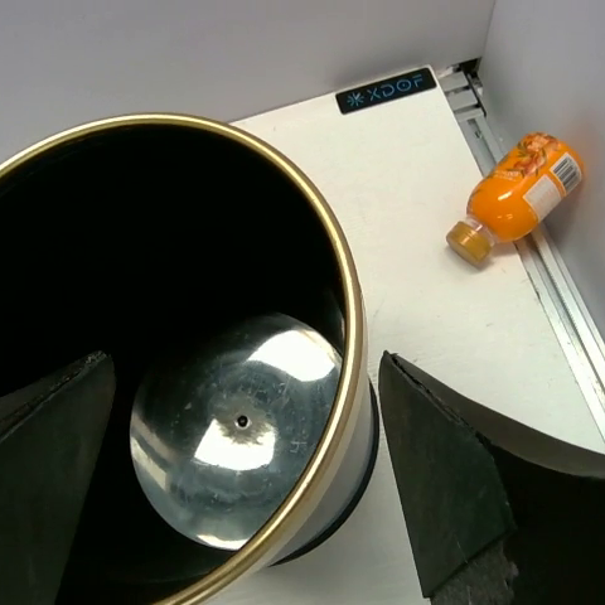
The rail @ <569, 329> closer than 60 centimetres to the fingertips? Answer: yes
